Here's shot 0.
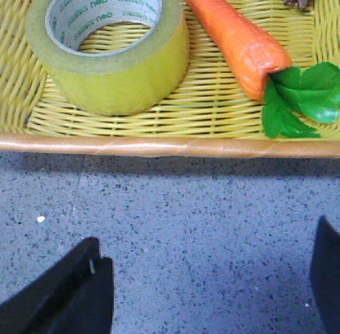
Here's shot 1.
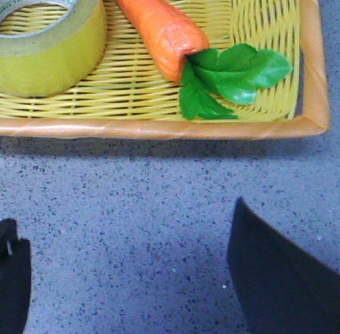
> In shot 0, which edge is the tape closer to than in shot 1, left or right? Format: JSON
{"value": "right"}
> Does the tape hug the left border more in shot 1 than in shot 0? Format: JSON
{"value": "yes"}
